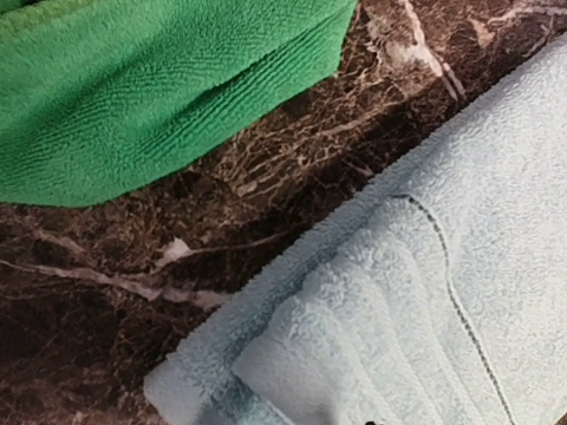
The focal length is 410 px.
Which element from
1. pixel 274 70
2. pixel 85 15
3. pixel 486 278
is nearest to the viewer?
pixel 85 15

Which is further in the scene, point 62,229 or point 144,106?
point 62,229

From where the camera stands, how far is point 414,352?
4.88 inches

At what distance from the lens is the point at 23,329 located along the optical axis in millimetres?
111

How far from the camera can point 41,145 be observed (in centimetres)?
9.0

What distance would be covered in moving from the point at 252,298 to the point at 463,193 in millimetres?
78

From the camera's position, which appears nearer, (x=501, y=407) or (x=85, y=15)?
(x=85, y=15)

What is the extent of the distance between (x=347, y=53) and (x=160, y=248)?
9.6 cm

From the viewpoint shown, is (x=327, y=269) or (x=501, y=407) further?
(x=501, y=407)

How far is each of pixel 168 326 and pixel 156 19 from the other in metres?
0.092

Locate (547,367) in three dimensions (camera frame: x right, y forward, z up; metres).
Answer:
(0.121, 0.147, -0.068)

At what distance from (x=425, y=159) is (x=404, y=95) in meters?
0.033

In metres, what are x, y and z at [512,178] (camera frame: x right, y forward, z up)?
(0.087, 0.138, 0.014)

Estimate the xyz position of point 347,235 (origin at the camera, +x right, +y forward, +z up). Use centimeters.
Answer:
(1.9, 12.1, -0.7)

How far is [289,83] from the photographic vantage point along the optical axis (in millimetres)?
108

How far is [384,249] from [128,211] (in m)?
0.080

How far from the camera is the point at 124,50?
9.0cm

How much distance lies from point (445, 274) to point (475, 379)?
48mm

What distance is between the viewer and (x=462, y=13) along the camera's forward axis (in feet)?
0.516

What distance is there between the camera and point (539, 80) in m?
0.144

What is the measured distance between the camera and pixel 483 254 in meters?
0.134

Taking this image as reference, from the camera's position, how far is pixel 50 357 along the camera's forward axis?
0.371 ft

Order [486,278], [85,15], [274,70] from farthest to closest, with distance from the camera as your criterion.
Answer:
[486,278]
[274,70]
[85,15]
